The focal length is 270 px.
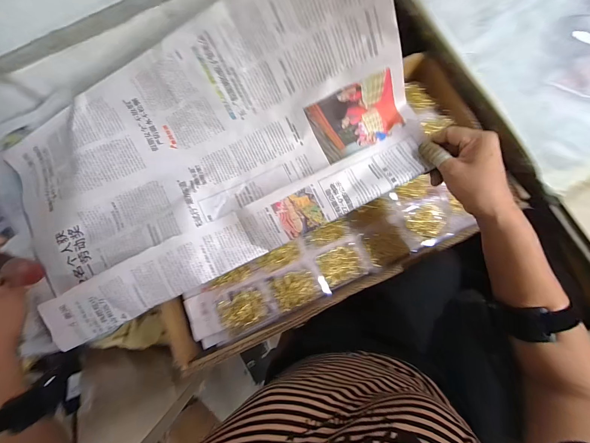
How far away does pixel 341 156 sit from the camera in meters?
0.369

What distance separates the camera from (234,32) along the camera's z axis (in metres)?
0.306

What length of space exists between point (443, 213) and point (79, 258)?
0.540 meters

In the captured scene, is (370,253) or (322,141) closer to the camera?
(322,141)

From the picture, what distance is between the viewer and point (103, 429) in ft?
1.943

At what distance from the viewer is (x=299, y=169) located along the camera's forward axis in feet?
1.230

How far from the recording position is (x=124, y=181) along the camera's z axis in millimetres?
366

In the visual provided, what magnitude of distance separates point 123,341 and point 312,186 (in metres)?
0.501

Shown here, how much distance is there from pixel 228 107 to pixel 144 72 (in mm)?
111

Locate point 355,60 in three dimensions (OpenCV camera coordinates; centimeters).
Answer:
(7.0, -18.8, 31.6)

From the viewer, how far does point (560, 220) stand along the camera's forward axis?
1.368 ft

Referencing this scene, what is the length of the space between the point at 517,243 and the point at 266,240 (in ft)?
0.926

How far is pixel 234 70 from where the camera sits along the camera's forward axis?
33.3cm

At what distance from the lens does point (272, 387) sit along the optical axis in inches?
12.50

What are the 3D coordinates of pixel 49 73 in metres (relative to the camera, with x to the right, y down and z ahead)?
(-0.337, -0.202, 0.371)

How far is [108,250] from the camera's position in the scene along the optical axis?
349mm

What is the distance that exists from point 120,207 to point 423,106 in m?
0.527

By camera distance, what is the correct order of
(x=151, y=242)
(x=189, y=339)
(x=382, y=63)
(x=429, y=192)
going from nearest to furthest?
(x=382, y=63), (x=151, y=242), (x=189, y=339), (x=429, y=192)

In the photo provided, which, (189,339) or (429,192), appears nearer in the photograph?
(189,339)

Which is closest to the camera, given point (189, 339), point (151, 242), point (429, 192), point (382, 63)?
point (382, 63)

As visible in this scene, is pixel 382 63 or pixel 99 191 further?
pixel 99 191

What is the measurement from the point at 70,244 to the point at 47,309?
8.1cm

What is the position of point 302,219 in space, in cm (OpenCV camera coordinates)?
(1.0, -0.3, 35.2)
